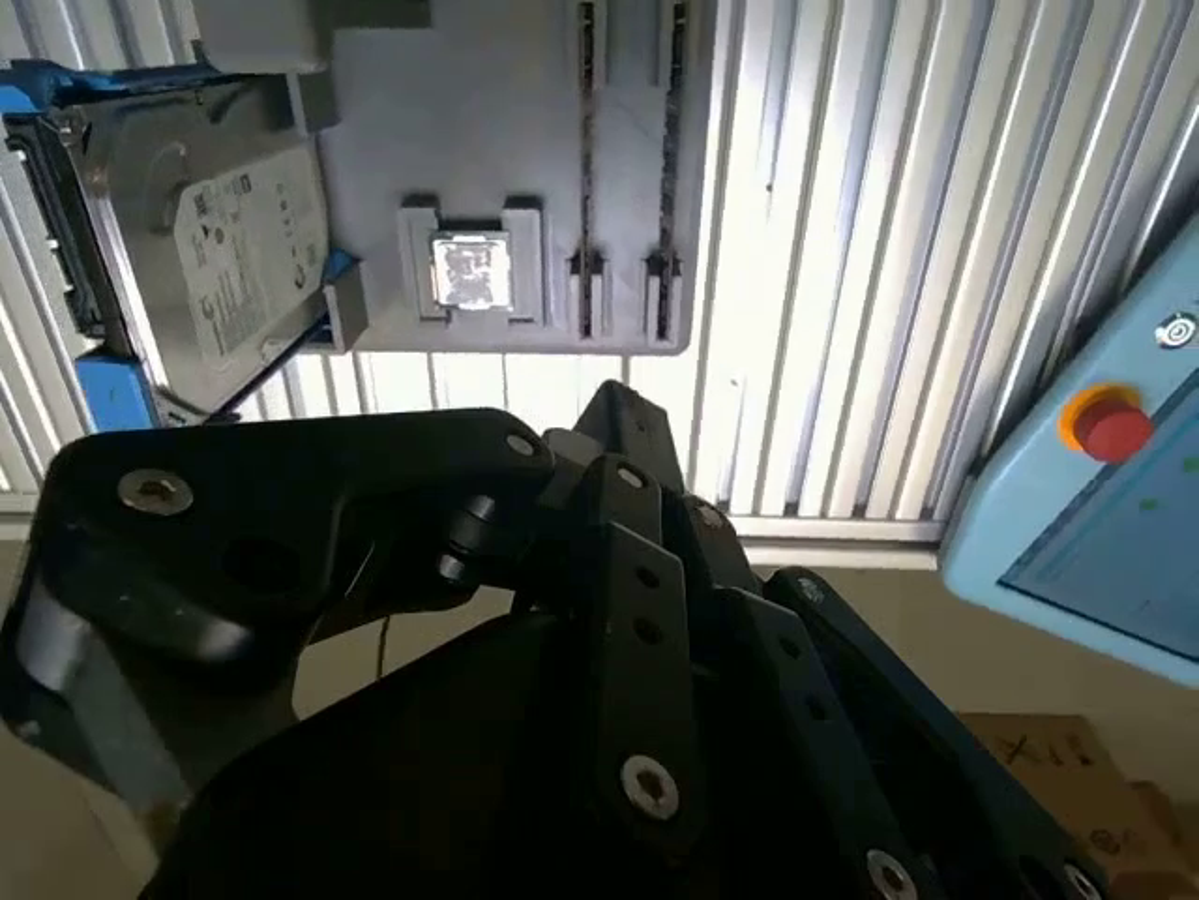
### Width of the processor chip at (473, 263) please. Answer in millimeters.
About 36 millimeters.

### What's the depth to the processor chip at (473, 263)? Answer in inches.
That's 13.3 inches.

